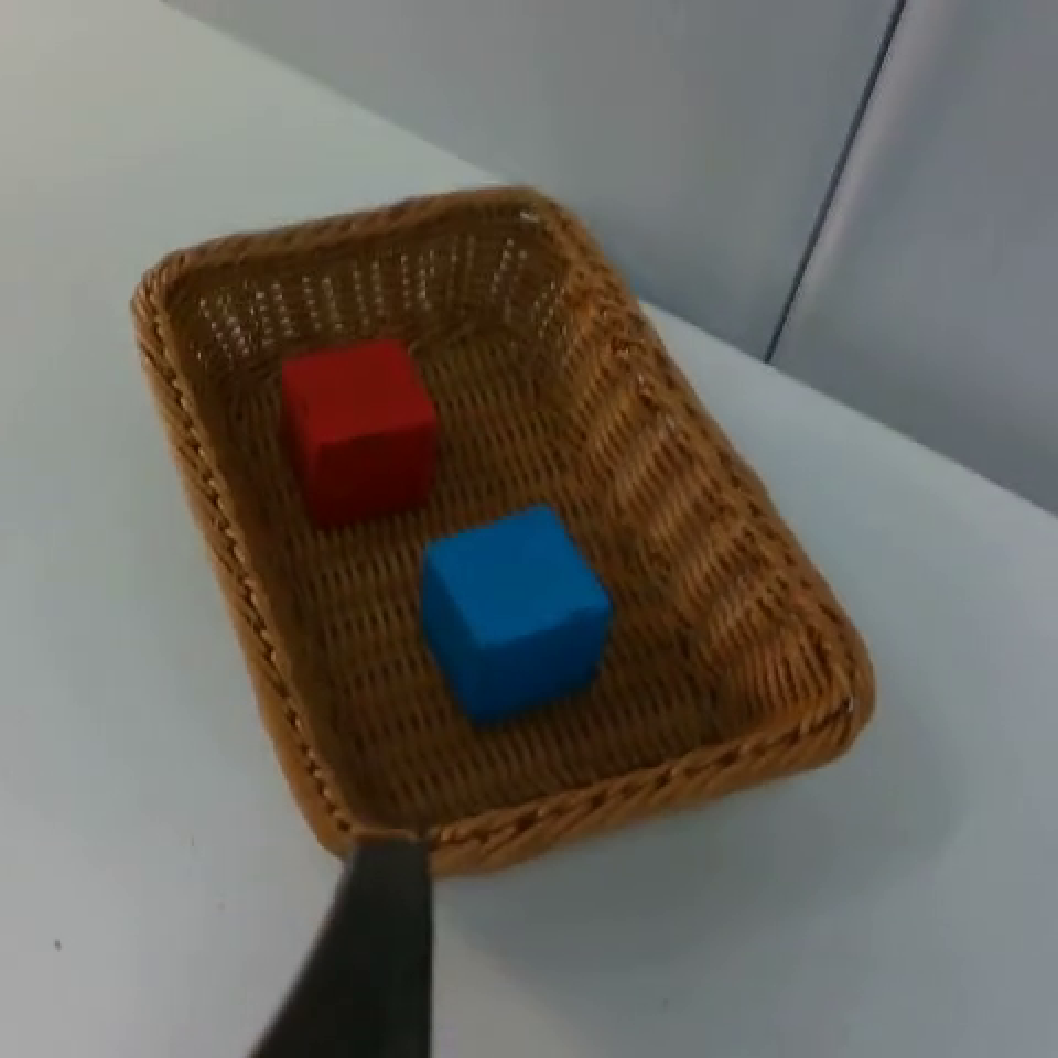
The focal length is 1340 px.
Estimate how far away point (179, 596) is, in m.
0.535
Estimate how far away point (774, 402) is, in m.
0.602
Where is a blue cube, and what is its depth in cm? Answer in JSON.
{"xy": [516, 611], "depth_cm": 45.4}
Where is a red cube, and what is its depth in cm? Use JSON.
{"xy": [360, 413], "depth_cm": 50.7}
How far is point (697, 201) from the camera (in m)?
0.622
